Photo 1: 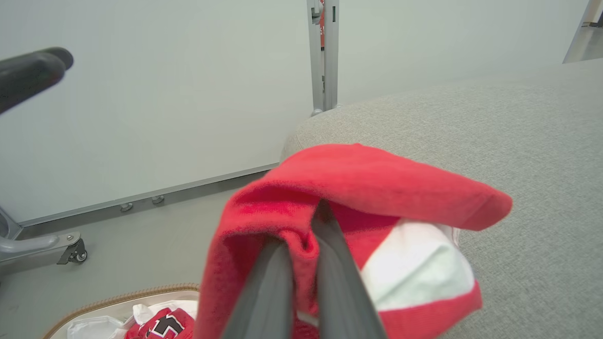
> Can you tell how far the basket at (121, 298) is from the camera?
406 mm
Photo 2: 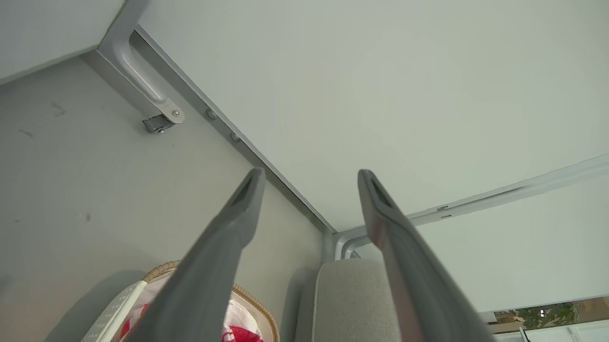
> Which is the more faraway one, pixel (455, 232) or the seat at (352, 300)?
pixel (455, 232)
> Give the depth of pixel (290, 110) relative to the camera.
618 mm
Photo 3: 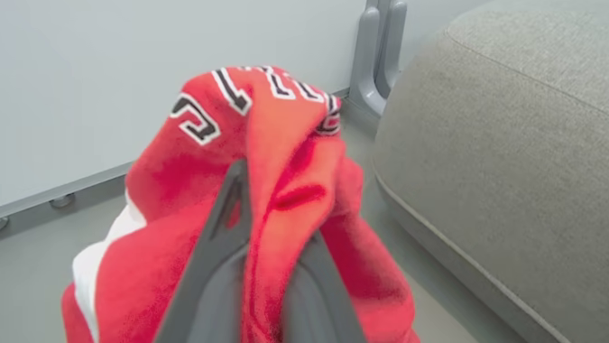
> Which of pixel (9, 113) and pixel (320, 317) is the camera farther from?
pixel (9, 113)
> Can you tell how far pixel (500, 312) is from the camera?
546 mm
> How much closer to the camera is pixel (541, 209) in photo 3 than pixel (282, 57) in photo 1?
221 mm
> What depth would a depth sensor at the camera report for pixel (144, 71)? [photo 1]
584 mm
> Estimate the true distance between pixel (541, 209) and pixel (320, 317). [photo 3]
429 mm
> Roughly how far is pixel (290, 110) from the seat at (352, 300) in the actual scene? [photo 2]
507 mm
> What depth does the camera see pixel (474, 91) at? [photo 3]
471 mm
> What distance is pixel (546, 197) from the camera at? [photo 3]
433 mm
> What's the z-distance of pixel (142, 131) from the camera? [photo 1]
657 mm
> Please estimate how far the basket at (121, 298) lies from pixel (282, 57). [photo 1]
626 mm
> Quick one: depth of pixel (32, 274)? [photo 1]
632 mm
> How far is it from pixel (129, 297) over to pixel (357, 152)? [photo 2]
586 mm
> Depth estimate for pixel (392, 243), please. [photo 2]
71 mm
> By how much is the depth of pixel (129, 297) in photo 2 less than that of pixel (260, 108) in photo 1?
446 mm
